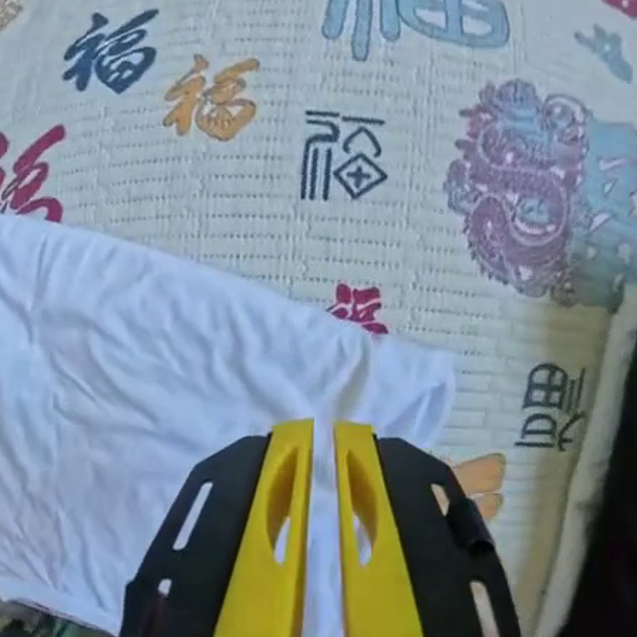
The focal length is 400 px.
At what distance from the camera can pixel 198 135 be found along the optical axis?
9.35 inches

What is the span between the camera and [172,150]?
0.781ft

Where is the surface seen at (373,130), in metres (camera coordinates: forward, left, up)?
(0.236, -0.031, 0.116)

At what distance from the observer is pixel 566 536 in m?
0.228

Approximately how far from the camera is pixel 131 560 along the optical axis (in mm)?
246

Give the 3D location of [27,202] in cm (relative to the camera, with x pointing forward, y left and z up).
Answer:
(24.1, 20.0, 9.4)

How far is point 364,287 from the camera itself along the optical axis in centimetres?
23.9

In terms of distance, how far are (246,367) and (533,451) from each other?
20.0cm

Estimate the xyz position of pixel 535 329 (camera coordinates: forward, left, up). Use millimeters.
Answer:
(238, -138, -1)

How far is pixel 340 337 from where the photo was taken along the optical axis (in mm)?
228

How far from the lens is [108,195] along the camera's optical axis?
0.789 feet

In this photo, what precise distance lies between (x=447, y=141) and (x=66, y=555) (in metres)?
0.407

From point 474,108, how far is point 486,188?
0.178 feet

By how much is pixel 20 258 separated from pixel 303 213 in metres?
0.193

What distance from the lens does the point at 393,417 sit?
236 mm

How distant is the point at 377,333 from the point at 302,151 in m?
0.118

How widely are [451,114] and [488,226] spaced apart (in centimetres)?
7.5

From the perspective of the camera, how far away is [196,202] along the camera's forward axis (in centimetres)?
23.9
